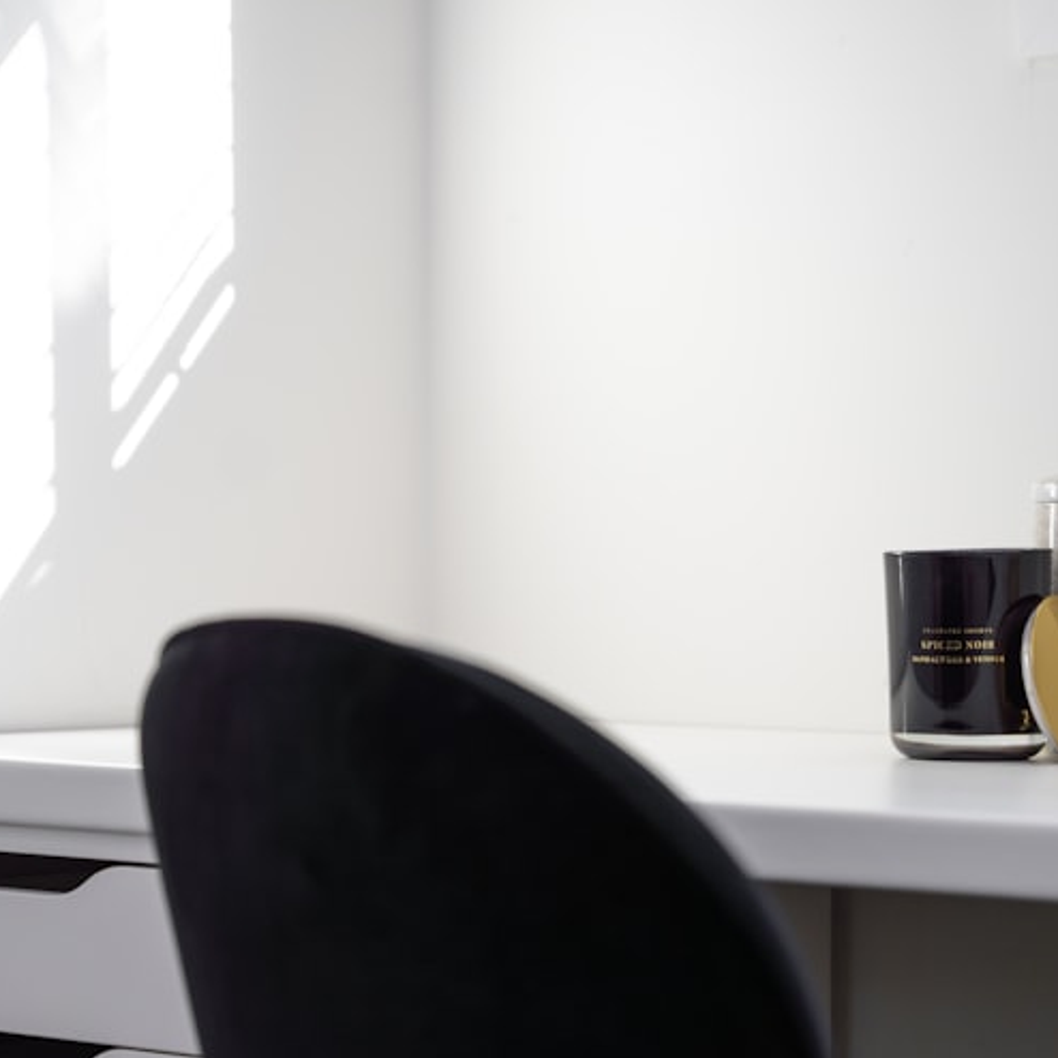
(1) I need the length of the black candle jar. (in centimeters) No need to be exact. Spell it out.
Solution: eleven centimetres
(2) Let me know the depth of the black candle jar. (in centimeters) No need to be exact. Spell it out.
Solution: one hundred fifty-two centimetres
